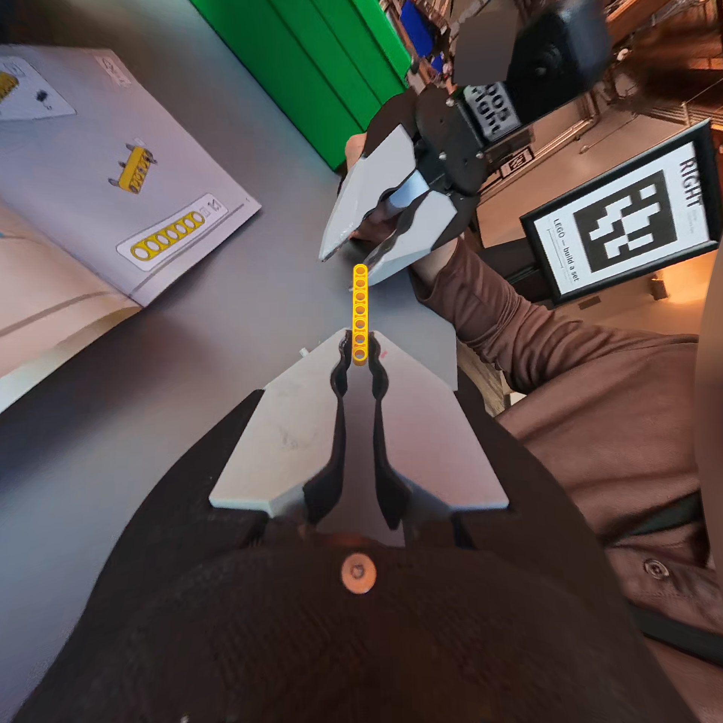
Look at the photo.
[request] depth of the spot at pixel x=108, y=625
A: 2.2 cm B: 3.2 cm C: 4.7 cm D: 6.9 cm
[reply] C
[request] depth of the spot at pixel x=497, y=382
A: 108.1 cm B: 190.2 cm
[reply] A
[request] depth of the spot at pixel x=562, y=437
A: 53.1 cm B: 163.2 cm C: 30.3 cm D: 93.1 cm
[reply] C
[request] depth of the spot at pixel x=390, y=295
A: 50.9 cm B: 129.9 cm C: 31.9 cm D: 81.3 cm
[reply] C
[request] depth of the spot at pixel x=146, y=425
A: 11.4 cm B: 19.5 cm C: 6.7 cm
[reply] A
[request] depth of the spot at pixel x=450, y=130
A: 20.8 cm B: 31.7 cm
[reply] A
[request] Distance of the spot at pixel x=434, y=44 from the lens?
A: 203.9 cm B: 338.2 cm C: 561.0 cm
[reply] A
